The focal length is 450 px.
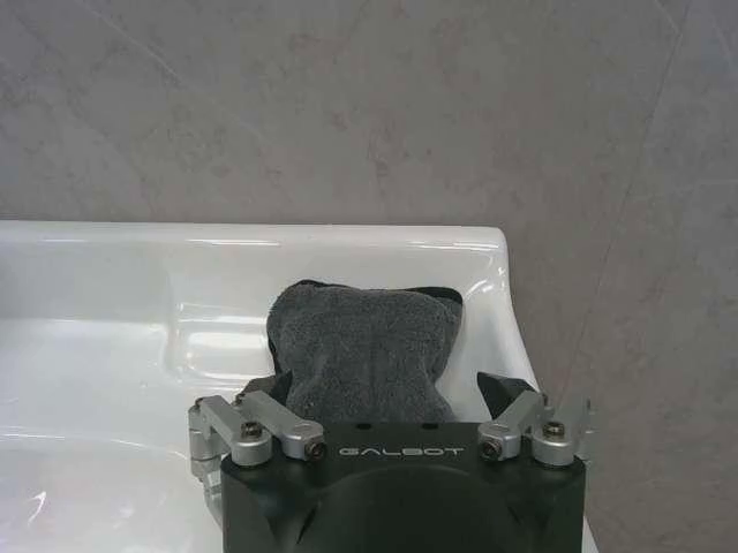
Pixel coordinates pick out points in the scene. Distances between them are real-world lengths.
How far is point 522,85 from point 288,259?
16.8cm

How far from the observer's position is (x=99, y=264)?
0.939 ft

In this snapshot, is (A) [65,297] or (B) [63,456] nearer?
(B) [63,456]

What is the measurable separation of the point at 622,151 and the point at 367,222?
0.527 ft

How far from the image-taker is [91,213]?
0.962 feet

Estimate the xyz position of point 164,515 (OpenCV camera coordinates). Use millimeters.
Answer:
(-96, 115, 217)

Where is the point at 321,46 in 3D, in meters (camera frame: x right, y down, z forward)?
(-0.023, -0.126, 0.242)

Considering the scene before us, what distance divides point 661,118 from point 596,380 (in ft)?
0.674

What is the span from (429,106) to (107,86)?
0.600 feet

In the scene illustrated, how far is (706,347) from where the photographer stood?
341 mm

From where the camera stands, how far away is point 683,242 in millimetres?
298

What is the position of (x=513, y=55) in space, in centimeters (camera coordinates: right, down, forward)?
(8.2, -12.1, 24.3)

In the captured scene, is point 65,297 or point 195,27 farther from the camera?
point 65,297

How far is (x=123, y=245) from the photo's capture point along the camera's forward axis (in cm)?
28.2

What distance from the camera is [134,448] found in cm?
23.9

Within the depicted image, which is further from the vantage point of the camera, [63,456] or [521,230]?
[521,230]

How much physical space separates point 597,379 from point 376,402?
0.233m

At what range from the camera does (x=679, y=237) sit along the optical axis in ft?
0.973

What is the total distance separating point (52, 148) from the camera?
0.270 metres

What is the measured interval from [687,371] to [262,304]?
13.14 inches

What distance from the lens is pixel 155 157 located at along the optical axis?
0.904 ft
